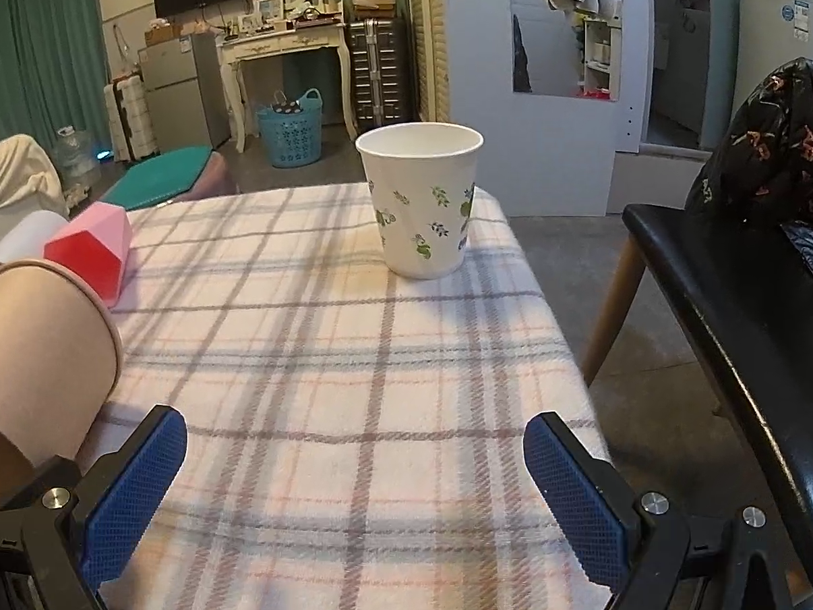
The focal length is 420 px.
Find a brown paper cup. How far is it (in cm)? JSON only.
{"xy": [14, 385], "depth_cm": 10.9}
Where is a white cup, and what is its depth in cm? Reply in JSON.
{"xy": [418, 166], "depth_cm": 20.2}
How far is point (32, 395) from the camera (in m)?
0.114
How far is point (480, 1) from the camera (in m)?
0.961
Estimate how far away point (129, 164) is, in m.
2.634
